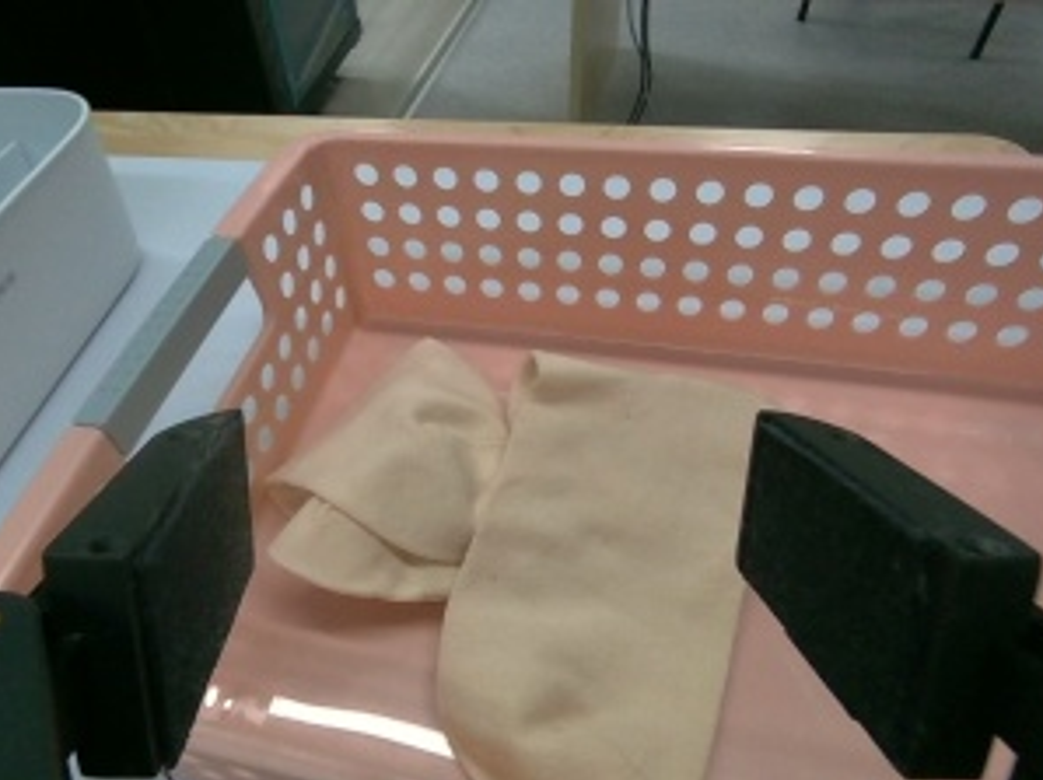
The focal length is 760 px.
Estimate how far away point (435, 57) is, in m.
1.994
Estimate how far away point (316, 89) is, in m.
1.840
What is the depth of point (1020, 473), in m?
0.243
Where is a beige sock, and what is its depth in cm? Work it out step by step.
Pixel: (589, 624)
Endpoints: (468, 561), (735, 618)
Size in the image = √((735 - 468)² + (618 - 561)²) = 273 px
Physical size ≈ 7.7 cm
Distance from the camera = focal length × physical size / size in the image = 760 × 7.7 / 273 = 21.4 cm
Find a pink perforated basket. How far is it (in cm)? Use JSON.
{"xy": [936, 295], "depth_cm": 25.2}
